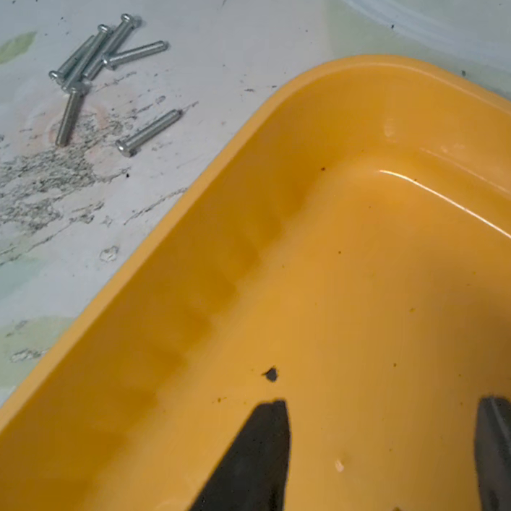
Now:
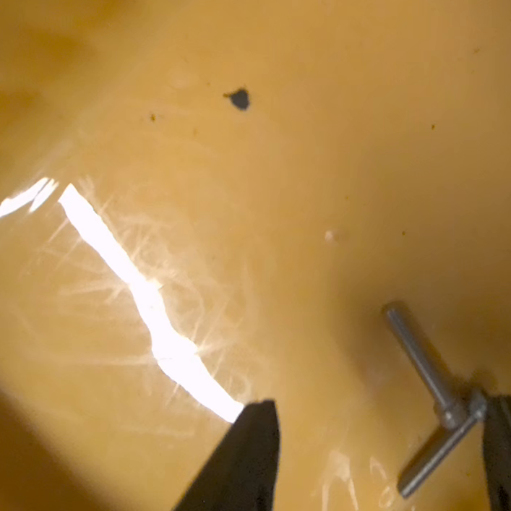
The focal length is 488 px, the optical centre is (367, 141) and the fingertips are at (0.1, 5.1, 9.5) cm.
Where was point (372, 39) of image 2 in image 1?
[347, 316]
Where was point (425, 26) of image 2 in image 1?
[377, 301]
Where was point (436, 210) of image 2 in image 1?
[411, 427]
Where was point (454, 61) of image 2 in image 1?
[400, 318]
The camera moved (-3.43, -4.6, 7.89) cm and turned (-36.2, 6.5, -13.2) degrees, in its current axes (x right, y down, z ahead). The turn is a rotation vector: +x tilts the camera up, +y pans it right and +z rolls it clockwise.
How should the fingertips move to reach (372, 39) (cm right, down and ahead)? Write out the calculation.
Match in image 1: (347, 316)
Lens distortion: small
Corrected for the turn = (347, 316) rotated by (36.2, -6.5, 13.2) degrees = (287, -17)
Parallax in x = 287 - 372 = -85 px
Pixels from centre = 287 - 367 = -80 px
Depth = (focal length * move right - pixels from centre * move ahead) / parallax = (488 * (-3.43) - (-80) * 7.89) / (-85) = (-1673.84 - (-631.2)) / (-85) = -1042.64 / (-85) = 12.3 cm
Right of the camera: about 0.1 cm
Down from the camera: about -2.4 cm
From the fingertips = (right, down, depth) - fingertips = (0.1, -2.4, 12.3) - (0.1, 5.1, 9.5) = (0.0, -7.5, 2.8) cm
Between the fingers? no
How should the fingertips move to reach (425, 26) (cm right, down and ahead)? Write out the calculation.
Match in image 1: (377, 301)
Lens distortion: small
Corrected for the turn = (377, 301) rotated by (36.2, -6.5, 13.2) degrees = (320, -24)
Parallax in x = 320 - 425 = -105 px
Pixels from centre = 320 - 367 = -47 px
Depth = (focal length * move right - pixels from centre * move ahead) / parallax = (488 * (-3.43) - (-47) * 7.89) / (-105) = (-1673.84 - (-370.83)) / (-105) = -1303.01 / (-105) = 12.4 cm
Right of the camera: about 1.5 cm
Down from the camera: about -2.7 cm
From the fingertips = (right, down, depth) - fingertips = (1.5, -2.7, 12.4) - (0.1, 5.1, 9.5) = (1.4, -7.8, 2.9) cm
Between the fingers? no
